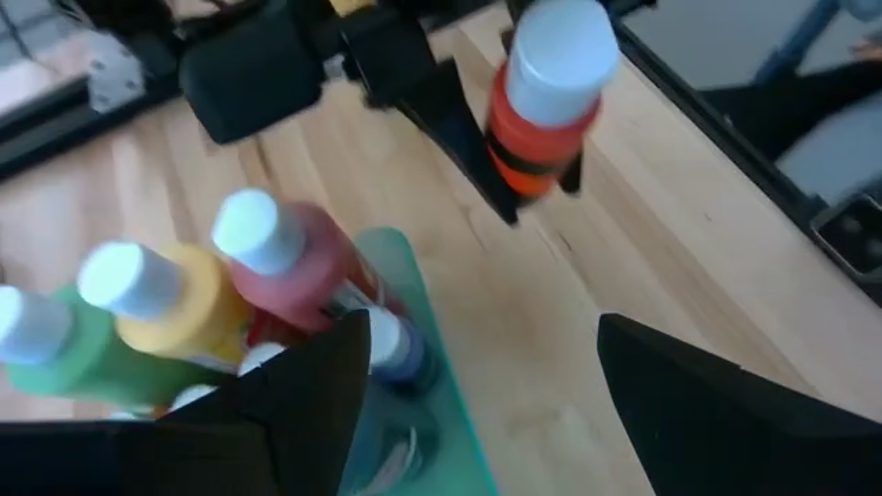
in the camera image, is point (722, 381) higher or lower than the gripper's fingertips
Lower.
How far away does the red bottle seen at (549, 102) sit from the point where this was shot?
115 millimetres.
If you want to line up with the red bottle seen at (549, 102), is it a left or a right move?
Right.
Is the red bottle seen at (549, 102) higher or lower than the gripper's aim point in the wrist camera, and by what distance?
52 millimetres up.
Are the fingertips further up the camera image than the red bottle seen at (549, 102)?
No.
